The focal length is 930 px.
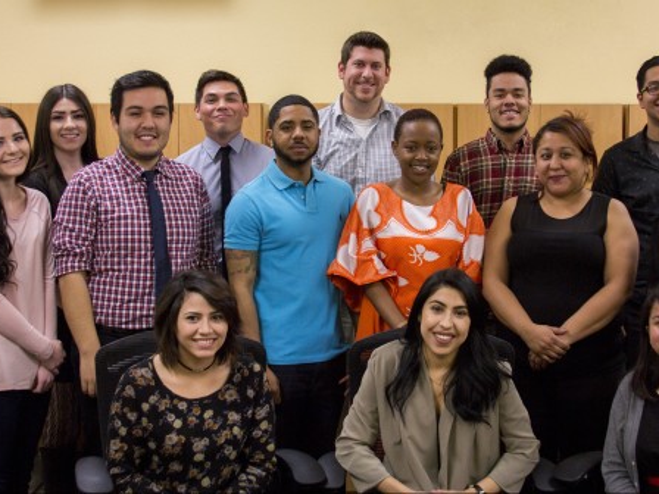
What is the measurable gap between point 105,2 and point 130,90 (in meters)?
2.36

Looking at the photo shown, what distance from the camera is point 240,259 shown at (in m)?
2.99

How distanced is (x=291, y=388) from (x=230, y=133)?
1.12 m

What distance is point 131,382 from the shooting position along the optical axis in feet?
8.23

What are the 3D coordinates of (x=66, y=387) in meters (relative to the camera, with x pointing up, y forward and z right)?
(-0.52, 3.50, -0.97)

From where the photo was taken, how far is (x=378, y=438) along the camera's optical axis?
2.62 metres

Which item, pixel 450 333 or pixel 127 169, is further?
pixel 127 169

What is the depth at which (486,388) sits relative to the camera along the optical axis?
8.29ft

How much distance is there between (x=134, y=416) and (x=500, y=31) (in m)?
3.32

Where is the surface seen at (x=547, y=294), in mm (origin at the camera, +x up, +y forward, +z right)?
(-149, 2874, 680)

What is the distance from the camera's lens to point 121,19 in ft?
16.9

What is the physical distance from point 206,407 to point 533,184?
4.86 feet

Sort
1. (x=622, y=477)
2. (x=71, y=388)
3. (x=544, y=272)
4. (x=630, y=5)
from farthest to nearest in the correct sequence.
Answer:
1. (x=630, y=5)
2. (x=71, y=388)
3. (x=544, y=272)
4. (x=622, y=477)

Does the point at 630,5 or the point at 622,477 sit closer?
the point at 622,477

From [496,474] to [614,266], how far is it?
786 mm

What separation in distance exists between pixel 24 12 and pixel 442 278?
140 inches

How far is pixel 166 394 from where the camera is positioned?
2511 millimetres

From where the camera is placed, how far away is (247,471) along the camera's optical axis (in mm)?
2517

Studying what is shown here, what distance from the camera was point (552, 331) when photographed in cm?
282

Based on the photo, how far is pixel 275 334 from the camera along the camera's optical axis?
3.00m

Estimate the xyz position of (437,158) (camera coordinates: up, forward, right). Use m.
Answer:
(0.29, 3.04, 0.35)

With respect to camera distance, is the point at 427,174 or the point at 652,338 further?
the point at 427,174

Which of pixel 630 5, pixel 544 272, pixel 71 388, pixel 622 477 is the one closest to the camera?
pixel 622 477
